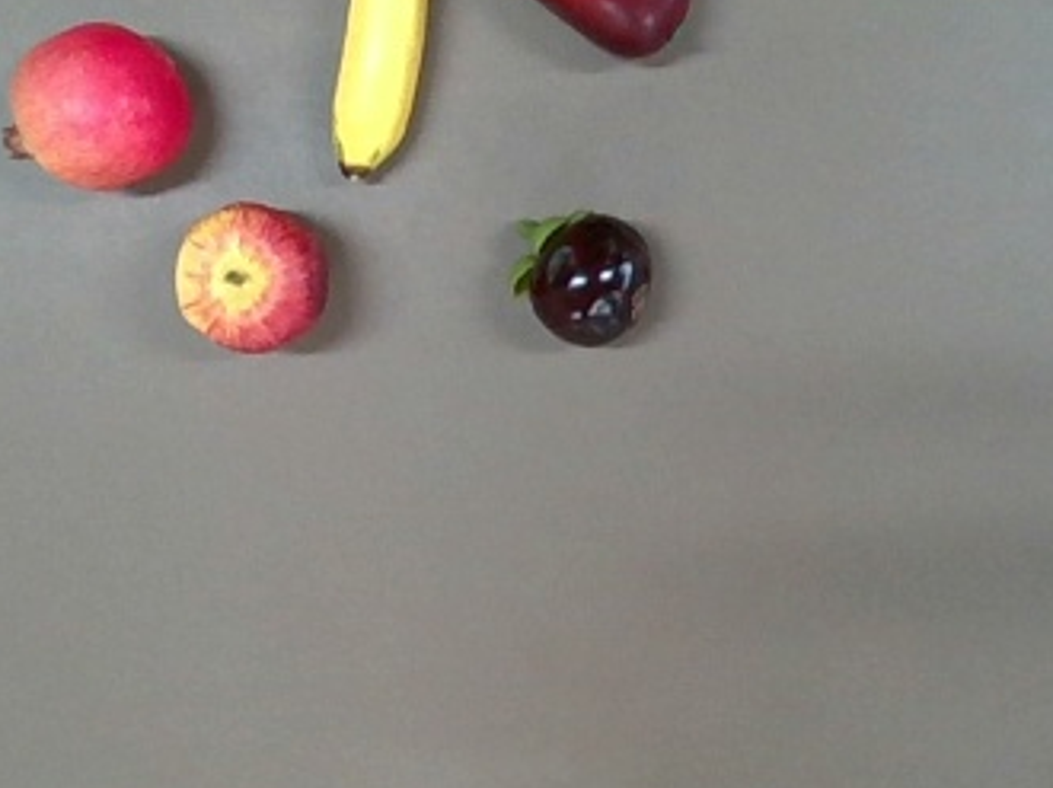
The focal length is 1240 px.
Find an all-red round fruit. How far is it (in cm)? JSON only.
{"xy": [100, 97], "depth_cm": 54.6}
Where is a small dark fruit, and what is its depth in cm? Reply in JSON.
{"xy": [582, 272], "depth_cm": 56.1}
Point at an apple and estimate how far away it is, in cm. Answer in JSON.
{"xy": [250, 260], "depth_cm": 55.6}
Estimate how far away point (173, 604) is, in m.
0.65
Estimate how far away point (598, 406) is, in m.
0.62
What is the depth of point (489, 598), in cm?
64.2
